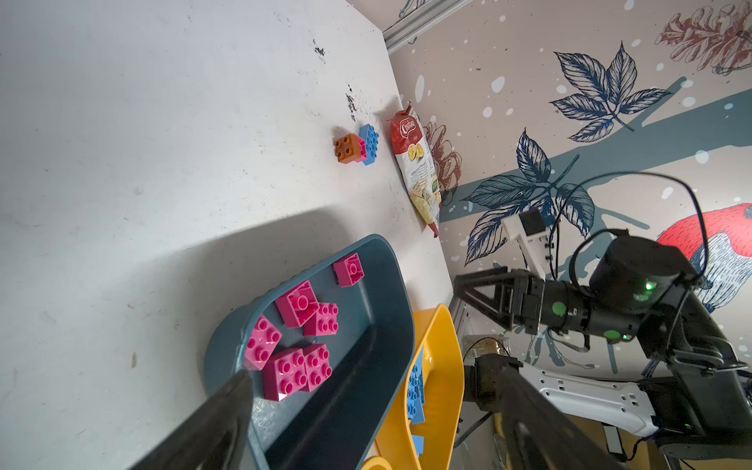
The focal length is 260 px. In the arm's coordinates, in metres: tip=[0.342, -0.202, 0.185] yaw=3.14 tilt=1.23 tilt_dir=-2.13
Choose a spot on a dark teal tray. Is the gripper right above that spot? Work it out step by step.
Dark teal tray: pixel (317, 429)
Spot straight below the gripper: (161, 379)
Gap right in the image ≈ 0.147 m
Gap up in the image ≈ -0.045 m
Image right, in the arm's axes = (cos(yaw), sin(yaw)) = (cos(3.14), sin(3.14)) = (-1.000, 0.002)
Image up, in the arm's axes = (-sin(yaw), cos(yaw)) = (-0.002, -1.000)
Move = gap right × image right + gap up × image up = 0.147 × (-1.000, 0.002) + (-0.045) × (-0.002, -1.000) = (-0.147, 0.045) m
Goal = tip + move = (0.342, -0.202) + (-0.147, 0.045) = (0.195, -0.157) m
Length of the move = √((-0.147)² + 0.045²) = 0.154 m
Lined up (within 0.02 m)? 0.154 ≥ 0.02, so no
